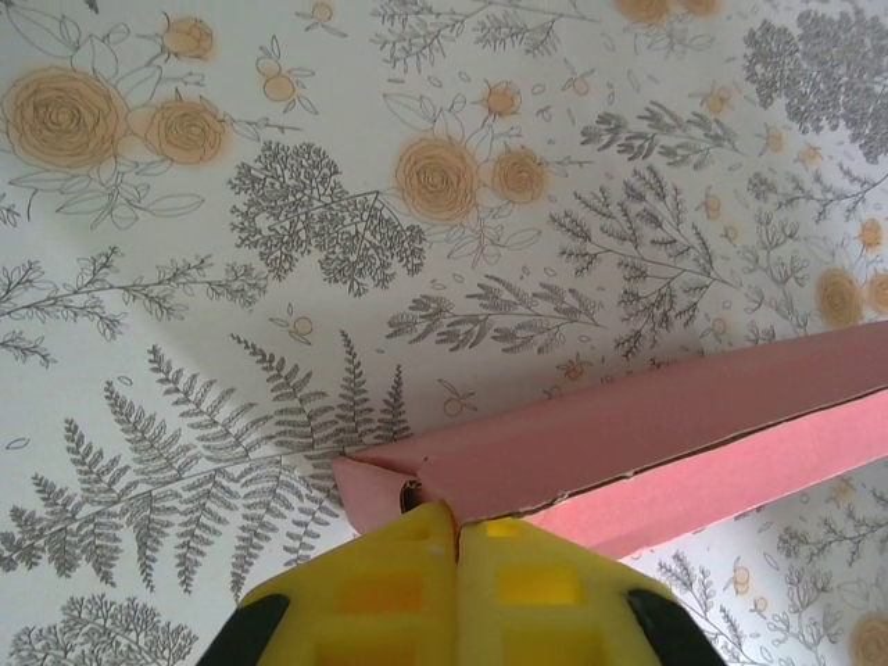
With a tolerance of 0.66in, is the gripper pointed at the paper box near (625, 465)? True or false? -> false
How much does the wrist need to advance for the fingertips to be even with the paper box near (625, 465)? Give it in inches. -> 0.6in
